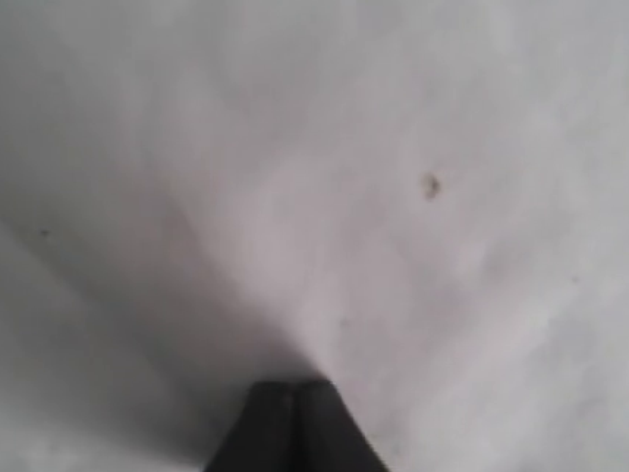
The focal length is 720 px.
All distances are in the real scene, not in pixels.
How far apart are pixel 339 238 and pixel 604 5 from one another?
0.159ft

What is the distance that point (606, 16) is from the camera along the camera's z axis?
0.10m

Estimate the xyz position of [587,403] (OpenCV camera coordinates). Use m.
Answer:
(0.043, 0.026, 0.116)

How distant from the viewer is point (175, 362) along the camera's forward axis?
116mm

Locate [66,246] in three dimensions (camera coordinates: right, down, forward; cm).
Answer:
(-3.9, 0.2, 11.2)

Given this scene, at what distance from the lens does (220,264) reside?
0.11m

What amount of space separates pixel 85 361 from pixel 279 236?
0.04 meters

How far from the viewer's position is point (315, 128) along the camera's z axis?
0.11 metres

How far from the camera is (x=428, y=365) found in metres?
0.12

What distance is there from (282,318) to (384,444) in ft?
0.09

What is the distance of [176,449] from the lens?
4.70 inches

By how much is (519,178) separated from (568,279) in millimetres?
17

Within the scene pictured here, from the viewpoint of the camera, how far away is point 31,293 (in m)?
0.11

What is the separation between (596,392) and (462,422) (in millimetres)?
21

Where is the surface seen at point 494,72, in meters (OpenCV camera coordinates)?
(0.025, -0.023, 0.103)

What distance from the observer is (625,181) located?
10.6 centimetres

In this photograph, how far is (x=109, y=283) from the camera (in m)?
0.11
